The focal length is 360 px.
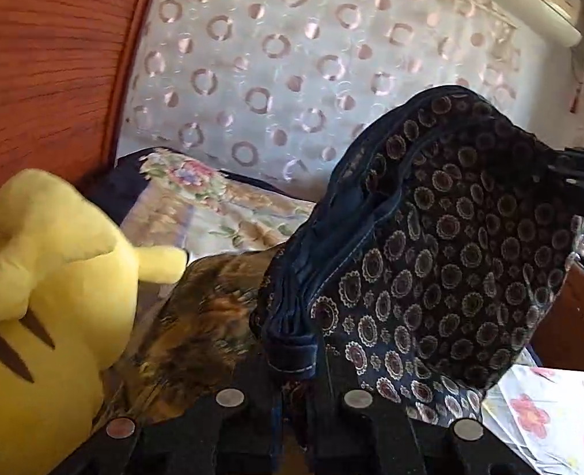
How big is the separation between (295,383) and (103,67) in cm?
94.1

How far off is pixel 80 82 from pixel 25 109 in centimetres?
21.3

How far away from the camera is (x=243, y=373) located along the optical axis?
0.300 ft

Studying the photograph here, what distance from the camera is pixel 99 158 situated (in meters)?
0.917

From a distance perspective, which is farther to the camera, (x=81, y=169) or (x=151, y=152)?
(x=151, y=152)

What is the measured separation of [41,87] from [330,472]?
0.751 metres

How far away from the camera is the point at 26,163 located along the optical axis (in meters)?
0.551

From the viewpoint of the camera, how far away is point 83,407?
26.6 centimetres

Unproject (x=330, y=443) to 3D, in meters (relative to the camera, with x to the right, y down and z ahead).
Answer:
(0.008, 0.045, 0.068)

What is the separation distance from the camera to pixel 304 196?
6.445ft

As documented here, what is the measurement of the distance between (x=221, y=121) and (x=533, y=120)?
1.880 m

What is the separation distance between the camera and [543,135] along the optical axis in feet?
5.920

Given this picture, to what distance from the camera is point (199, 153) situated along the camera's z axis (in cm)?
184.5

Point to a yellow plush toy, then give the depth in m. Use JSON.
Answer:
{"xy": [28, 316], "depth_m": 0.257}

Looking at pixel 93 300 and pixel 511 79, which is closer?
pixel 93 300

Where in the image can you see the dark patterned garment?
(443,247)

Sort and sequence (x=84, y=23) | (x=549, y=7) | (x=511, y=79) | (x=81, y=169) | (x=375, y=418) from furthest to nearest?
(x=511, y=79) > (x=549, y=7) > (x=81, y=169) > (x=84, y=23) > (x=375, y=418)

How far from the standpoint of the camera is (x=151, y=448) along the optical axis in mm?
63

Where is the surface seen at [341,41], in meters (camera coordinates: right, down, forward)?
(0.249, -1.001, 1.610)
